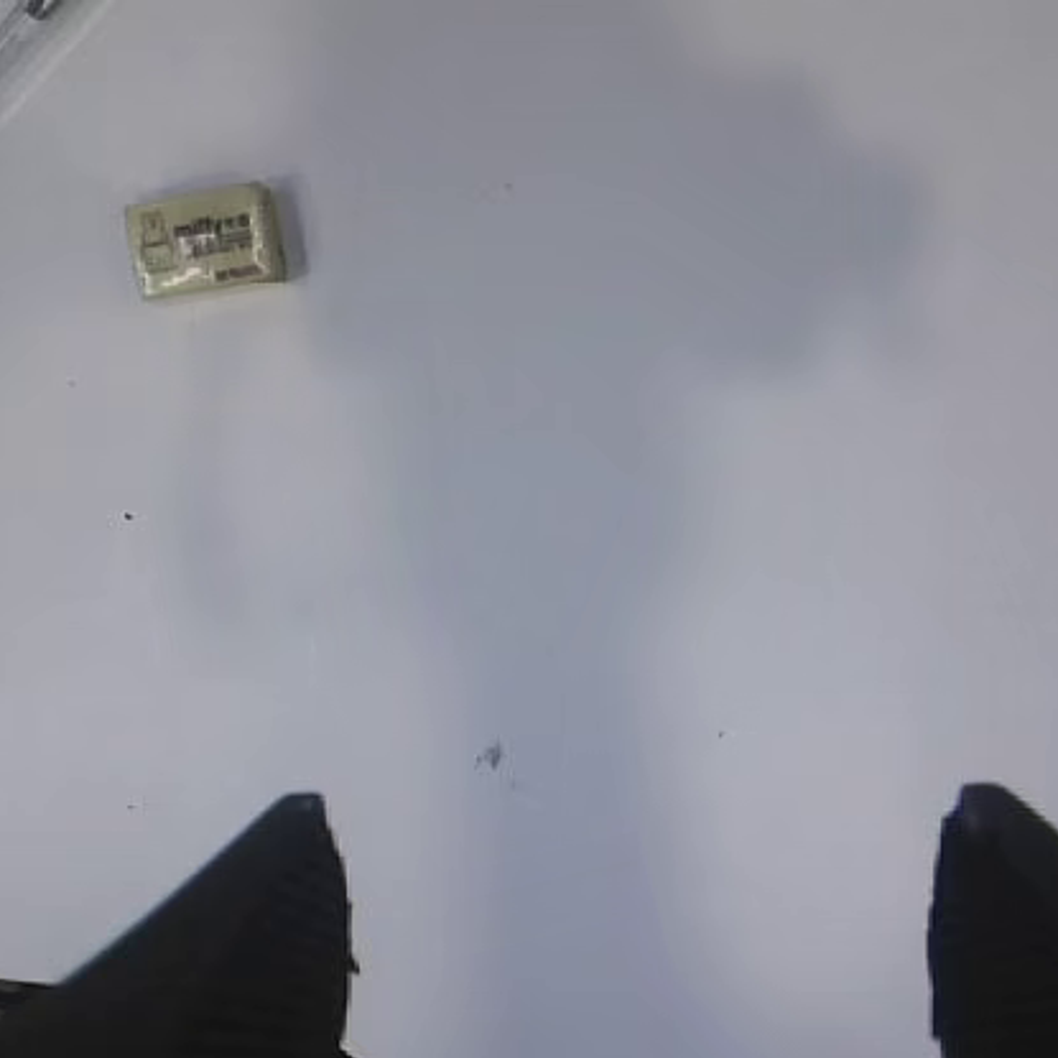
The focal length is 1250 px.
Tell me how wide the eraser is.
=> 2.3 centimetres.
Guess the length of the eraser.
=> 3.4 centimetres.
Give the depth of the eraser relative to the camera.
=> 28.8 centimetres.
